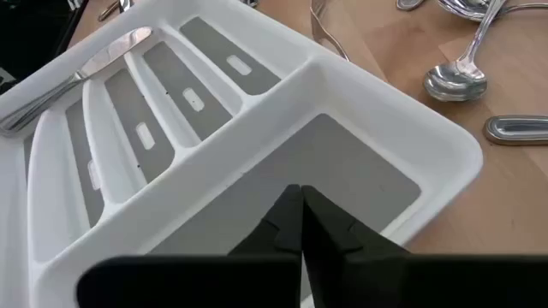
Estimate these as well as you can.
To stop the thin handle at [510, 129] from being pushed sideways into the blade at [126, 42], which side of the thin handle at [510, 129] should a stopper go on, left or right, as the camera sees it? Format: JSON
=> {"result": "left"}
A curtain drawn across the picture starting from the left side would cover which first, the blade or the spoon handle at [488, 20]? Format: JSON
=> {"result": "the blade"}
In the camera view, is neither 'the gripper is right of the thin handle at [510, 129]' nor 'the thin handle at [510, 129] is left of the gripper' false? Format: JSON
=> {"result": "no"}
Sliding a ruler held flat across the picture from its bottom edge upward, which of the spoon handle at [488, 20] or the thin handle at [510, 129] does the ruler reach first? Format: JSON
=> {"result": "the thin handle"}
Suppose you skip the blade except when it is nearer the camera than the spoon handle at [488, 20]. Do you skip the blade? Format: JSON
=> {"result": "yes"}
